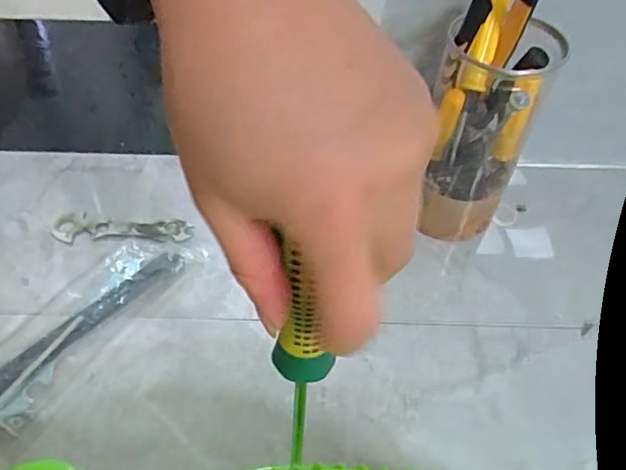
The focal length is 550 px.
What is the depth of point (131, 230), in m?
0.51
